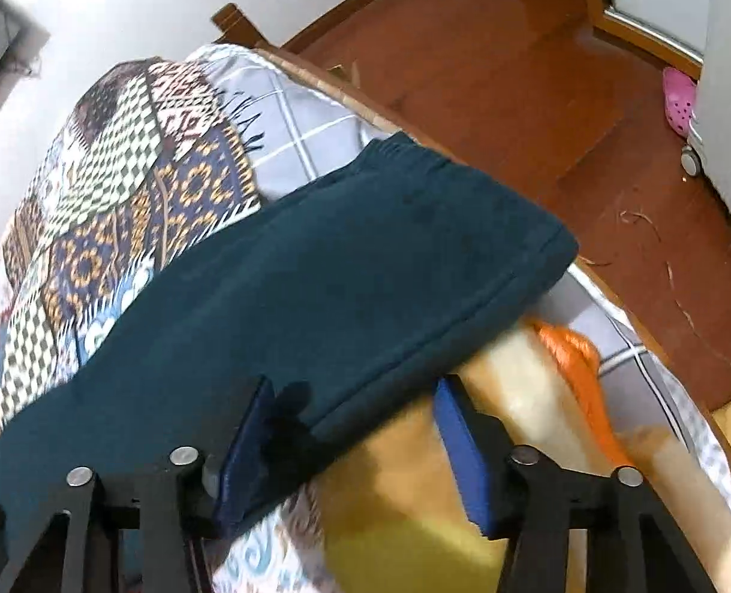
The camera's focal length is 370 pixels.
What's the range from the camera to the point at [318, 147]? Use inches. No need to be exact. 10 inches
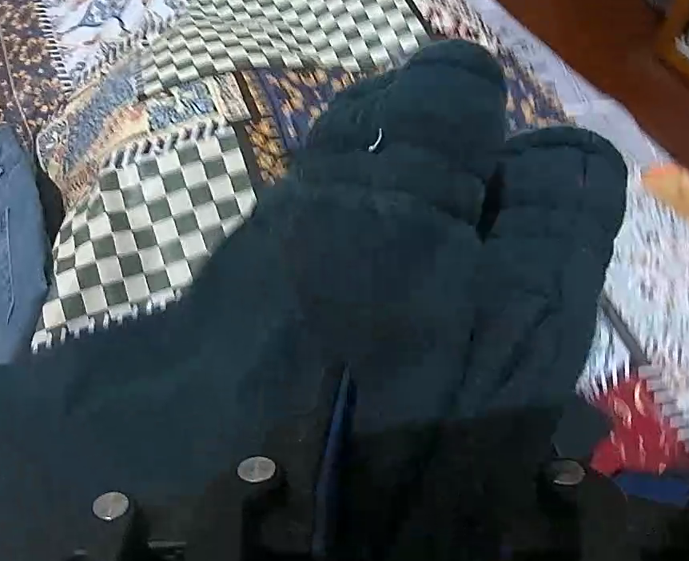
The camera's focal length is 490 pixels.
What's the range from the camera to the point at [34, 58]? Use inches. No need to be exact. 19 inches
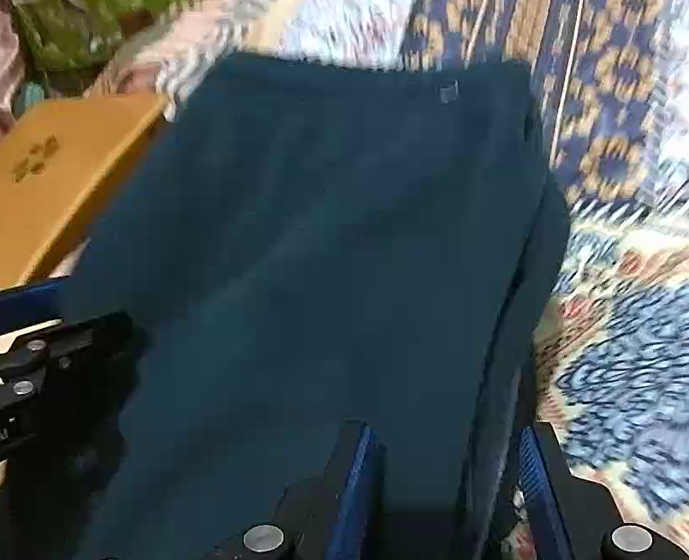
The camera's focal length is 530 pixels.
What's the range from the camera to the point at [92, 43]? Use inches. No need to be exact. 49 inches
